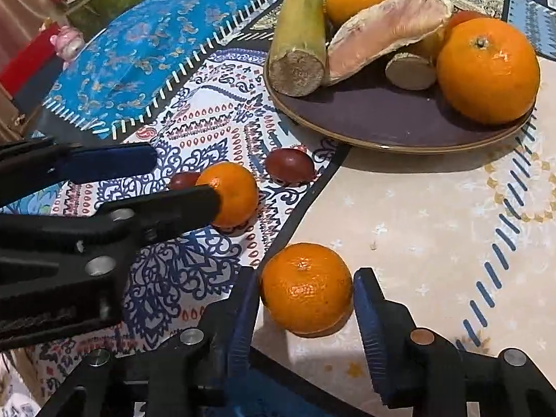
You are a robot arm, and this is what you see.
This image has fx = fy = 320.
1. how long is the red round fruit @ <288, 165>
I'd put the red round fruit @ <288, 165> at 0.028m.
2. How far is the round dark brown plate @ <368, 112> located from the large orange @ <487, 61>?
That's roughly 0.080m.
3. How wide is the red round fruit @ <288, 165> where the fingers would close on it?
Best guess: 0.019m.
